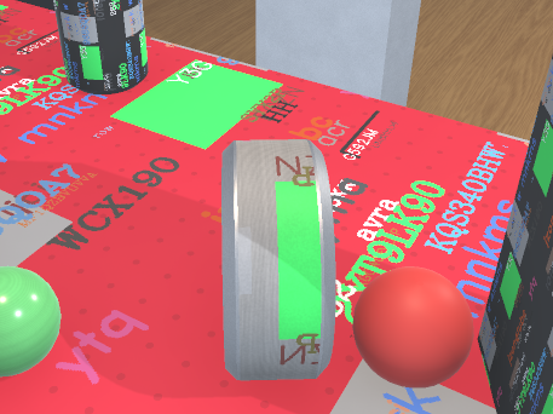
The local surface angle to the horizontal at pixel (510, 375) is 90°.
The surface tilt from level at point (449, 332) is 51°.
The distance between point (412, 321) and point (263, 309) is 5.5 cm.
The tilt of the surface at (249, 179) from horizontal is 11°.
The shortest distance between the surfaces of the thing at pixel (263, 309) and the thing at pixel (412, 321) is 1.2 cm.
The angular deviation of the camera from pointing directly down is 52°.
